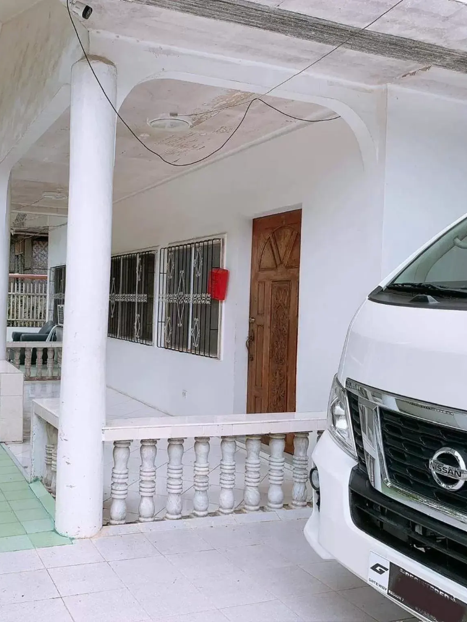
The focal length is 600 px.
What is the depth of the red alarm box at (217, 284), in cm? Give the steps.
Edge pixels: (220, 267), (216, 300)
Physical size ≈ 33.9 cm
Size in the image = √((220 − 216)² + (300 − 267)²) = 33 px
Distance = focal length × physical size / size in the image = 600 × 33.9 / 33 = 616.4 cm
